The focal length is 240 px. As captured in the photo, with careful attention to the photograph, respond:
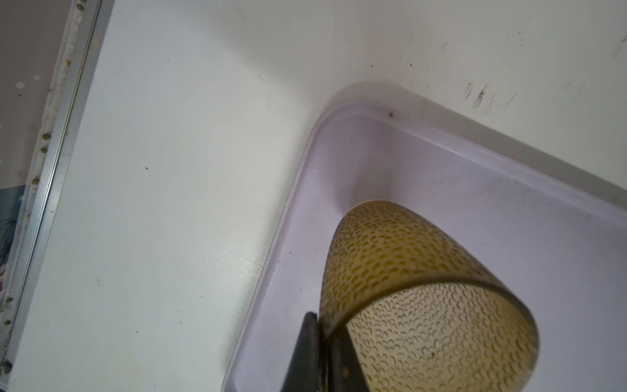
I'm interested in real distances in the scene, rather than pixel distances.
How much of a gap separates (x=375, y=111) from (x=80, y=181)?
217mm

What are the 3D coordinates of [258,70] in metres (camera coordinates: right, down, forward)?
(-0.035, -0.076, 0.156)

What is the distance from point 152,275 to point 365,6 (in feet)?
0.780

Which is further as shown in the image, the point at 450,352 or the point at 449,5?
the point at 449,5

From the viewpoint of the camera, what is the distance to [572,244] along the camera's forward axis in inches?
6.68

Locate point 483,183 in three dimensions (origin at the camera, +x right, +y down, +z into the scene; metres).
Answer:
(0.117, -0.008, 0.162)

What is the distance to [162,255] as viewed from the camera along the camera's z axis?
0.195 metres

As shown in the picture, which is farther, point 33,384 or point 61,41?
point 33,384

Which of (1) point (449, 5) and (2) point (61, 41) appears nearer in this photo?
(1) point (449, 5)

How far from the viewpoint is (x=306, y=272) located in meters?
0.188

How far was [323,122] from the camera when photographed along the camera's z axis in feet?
0.511

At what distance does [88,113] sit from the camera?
17.1 cm

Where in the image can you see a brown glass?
(419, 303)

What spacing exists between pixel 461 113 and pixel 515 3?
65 mm

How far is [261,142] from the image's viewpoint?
16.7cm

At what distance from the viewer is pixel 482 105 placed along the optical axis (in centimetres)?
15.2

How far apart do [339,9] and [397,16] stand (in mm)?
36

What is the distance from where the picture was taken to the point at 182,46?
15.5 cm
